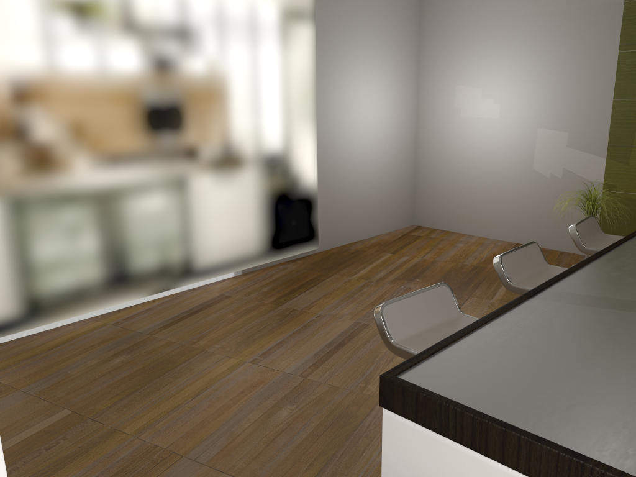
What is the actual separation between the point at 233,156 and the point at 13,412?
8.54 feet

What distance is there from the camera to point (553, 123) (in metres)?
5.44

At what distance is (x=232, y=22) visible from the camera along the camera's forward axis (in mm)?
4489

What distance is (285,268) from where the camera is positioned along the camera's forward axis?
17.0 ft

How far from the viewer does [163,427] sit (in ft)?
8.81

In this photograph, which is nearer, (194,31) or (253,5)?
(194,31)

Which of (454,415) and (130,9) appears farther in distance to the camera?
(130,9)

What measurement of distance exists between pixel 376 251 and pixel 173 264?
2164mm

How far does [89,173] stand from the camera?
3.87 m

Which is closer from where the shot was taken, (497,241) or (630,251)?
(630,251)

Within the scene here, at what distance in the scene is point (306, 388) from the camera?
3.03m

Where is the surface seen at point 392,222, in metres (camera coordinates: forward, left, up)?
(6.54, -0.89, 0.20)

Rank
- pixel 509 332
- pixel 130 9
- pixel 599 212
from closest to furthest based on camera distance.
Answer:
pixel 509 332, pixel 130 9, pixel 599 212

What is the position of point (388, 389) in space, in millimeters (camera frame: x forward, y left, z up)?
(838, -107, -229)

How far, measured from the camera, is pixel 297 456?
246 cm

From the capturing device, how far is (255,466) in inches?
94.3

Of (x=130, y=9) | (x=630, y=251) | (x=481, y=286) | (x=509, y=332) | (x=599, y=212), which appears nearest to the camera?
(x=509, y=332)

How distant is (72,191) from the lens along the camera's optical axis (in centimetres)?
380

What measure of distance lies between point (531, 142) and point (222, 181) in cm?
318

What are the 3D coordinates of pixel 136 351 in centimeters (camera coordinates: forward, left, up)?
(350, 115, -72)

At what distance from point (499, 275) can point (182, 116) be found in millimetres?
2859

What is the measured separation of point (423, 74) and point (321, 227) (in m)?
2.26

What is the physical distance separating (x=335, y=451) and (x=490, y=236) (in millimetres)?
4219
